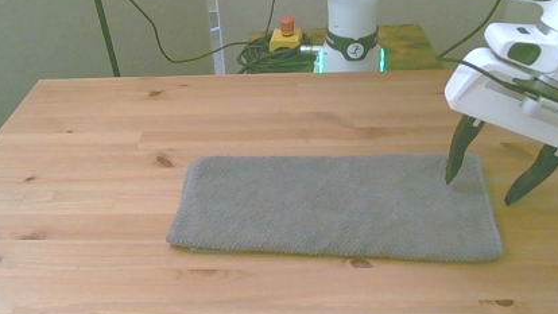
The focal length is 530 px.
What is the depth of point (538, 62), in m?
0.557
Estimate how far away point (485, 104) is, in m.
0.602
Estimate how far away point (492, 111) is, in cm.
60.4
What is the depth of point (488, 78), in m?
0.592
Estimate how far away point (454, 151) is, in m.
0.646
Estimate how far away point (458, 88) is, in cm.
59.5
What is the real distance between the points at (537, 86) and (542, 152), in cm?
9.9
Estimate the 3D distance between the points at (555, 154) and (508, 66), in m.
0.139
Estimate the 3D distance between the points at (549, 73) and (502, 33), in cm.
6.4
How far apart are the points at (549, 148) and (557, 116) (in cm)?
4.6
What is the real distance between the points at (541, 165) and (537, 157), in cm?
1.1
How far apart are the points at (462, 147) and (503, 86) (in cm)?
8.9
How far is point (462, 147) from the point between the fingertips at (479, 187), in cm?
7.1
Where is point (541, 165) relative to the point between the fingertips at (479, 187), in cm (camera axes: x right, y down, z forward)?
6.0, -3.3, -3.6
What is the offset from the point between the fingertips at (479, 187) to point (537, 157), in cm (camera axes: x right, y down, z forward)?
5.9, -4.2, -3.0
